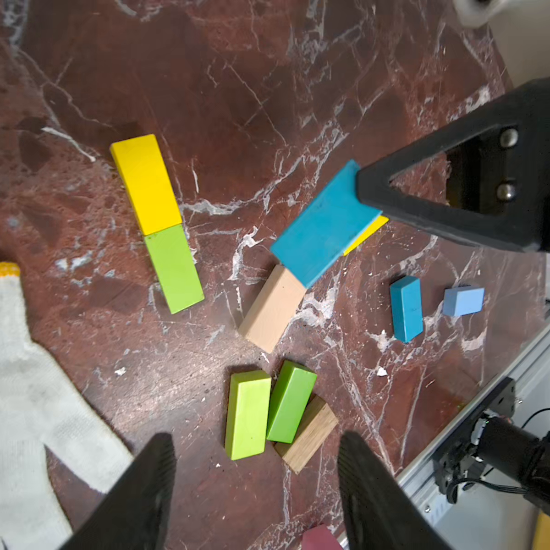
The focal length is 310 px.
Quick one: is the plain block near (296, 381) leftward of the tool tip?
no
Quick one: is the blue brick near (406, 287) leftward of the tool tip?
no
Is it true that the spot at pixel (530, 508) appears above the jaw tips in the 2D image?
no
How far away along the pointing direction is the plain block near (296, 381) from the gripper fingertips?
12.9 centimeters
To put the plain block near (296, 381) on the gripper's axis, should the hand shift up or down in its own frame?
down
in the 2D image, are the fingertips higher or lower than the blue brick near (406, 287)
lower
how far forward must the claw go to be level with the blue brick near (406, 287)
21.0 centimeters
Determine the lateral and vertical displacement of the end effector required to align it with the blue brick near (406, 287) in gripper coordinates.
right: 15.2 centimeters, down: 6.4 centimeters
